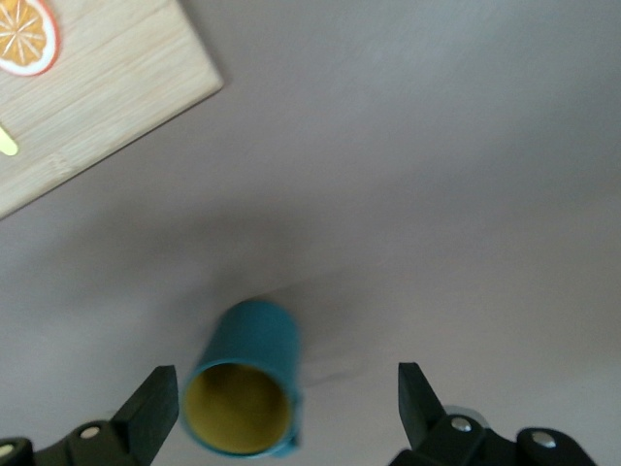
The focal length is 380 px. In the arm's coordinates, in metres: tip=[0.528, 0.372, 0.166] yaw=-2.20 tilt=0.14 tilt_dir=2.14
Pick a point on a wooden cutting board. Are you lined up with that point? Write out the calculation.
Wooden cutting board: at (132, 67)
Going straight down, the gripper lands at: (308, 256)
Error right in the picture ≈ -0.120 m
Error up in the picture ≈ 0.149 m
Picture right, in the arm's axes = (cos(yaw), sin(yaw)) = (cos(-2.20), sin(-2.20)) = (-0.589, -0.808)
Picture up, in the arm's axes = (-sin(yaw), cos(yaw)) = (0.808, -0.589)
Move = error right * picture right + error up * picture up = -0.120 * (-0.589, -0.808) + 0.149 * (0.808, -0.589) = (0.191, 0.009) m
Target = tip + move = (0.528, 0.372) + (0.191, 0.009) = (0.719, 0.381) m
Length of the move = sqrt(0.191^2 + 0.009^2) = 0.191 m
Lined up (within 0.02 m)? 0.191 >= 0.02, so no
